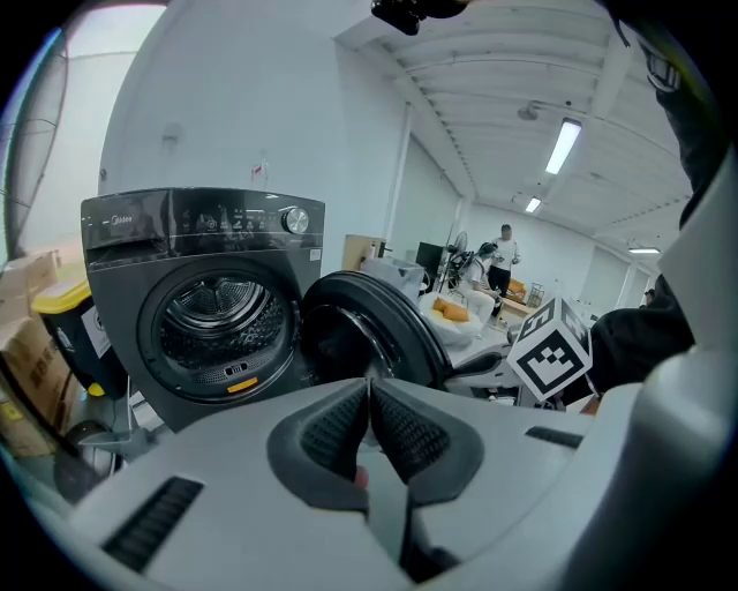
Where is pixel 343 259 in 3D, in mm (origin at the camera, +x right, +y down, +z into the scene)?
(-239, -323, 1697)

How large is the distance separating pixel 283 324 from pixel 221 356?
240 millimetres

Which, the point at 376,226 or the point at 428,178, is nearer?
the point at 376,226

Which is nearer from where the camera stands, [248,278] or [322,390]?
[322,390]

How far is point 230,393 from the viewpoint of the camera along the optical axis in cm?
43.6

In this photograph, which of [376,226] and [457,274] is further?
[457,274]

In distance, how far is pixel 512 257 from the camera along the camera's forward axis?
2789mm

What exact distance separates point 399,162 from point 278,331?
2219 mm

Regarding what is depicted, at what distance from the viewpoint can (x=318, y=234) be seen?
50.4 centimetres

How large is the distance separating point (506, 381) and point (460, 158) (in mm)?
4190

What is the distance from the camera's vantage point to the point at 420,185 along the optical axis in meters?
2.602

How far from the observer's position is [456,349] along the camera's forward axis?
194.0 centimetres

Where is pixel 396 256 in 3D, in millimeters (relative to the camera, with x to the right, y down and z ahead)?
(467, -566, 2767)

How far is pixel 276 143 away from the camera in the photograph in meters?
0.849

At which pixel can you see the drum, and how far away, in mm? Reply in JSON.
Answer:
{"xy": [208, 311], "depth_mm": 576}

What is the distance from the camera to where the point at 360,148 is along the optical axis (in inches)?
53.07

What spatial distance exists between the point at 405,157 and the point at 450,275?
1794mm

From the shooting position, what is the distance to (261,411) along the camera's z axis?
63 mm
